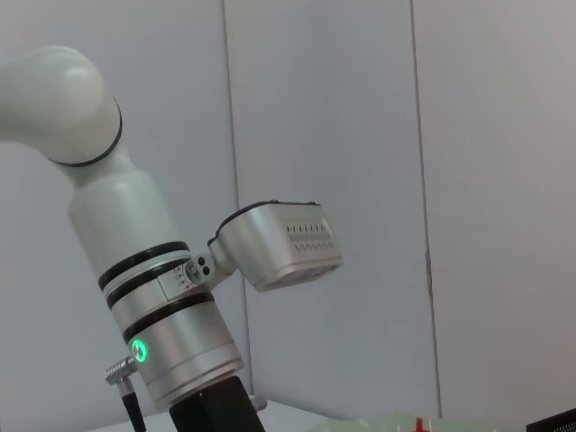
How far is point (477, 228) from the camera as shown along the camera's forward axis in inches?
26.84

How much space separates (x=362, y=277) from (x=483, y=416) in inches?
8.47

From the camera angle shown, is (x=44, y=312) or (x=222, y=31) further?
(x=222, y=31)

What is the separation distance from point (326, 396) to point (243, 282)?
0.24 meters

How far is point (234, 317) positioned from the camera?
3.470 feet

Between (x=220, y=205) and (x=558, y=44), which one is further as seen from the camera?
(x=220, y=205)

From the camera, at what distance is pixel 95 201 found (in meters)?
0.41

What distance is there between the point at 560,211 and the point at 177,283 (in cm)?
36.7

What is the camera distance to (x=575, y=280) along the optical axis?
23.65 inches

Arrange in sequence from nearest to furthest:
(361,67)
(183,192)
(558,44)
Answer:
(558,44), (361,67), (183,192)

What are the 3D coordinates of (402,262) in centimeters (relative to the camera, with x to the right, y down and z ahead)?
(12.7, 5.1, 77.1)

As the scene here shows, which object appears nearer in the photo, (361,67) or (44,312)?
(361,67)

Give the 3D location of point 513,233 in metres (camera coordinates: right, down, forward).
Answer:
(0.208, 0.016, 0.649)

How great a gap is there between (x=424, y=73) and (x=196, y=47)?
16.84 inches

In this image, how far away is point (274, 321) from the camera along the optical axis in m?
1.00

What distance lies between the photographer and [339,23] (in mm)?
839

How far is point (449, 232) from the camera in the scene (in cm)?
71.1

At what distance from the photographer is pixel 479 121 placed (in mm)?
673

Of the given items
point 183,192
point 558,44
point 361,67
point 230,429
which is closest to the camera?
point 230,429

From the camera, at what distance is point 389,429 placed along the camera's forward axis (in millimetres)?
662

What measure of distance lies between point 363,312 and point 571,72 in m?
0.37

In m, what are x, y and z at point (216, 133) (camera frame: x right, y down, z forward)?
(-0.108, -0.125, 1.051)

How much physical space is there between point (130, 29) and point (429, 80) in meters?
0.46
